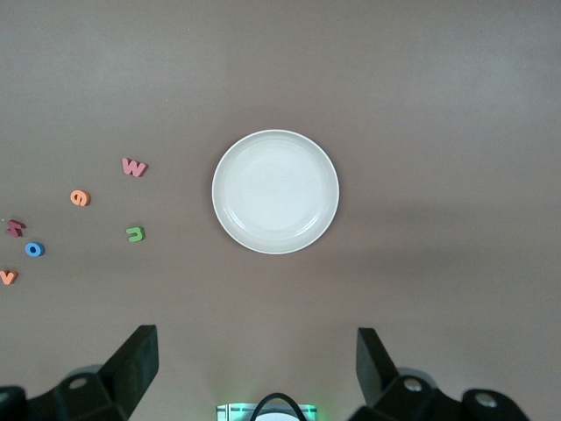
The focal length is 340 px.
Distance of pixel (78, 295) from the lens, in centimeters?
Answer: About 59.5 centimeters
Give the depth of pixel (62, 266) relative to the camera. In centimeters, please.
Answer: About 58.0 centimeters
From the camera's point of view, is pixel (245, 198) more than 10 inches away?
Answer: Yes
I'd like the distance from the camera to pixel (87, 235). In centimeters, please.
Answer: About 56.7 centimeters
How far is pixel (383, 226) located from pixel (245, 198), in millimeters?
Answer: About 234 millimeters
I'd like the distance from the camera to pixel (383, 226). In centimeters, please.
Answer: About 56.9 centimeters
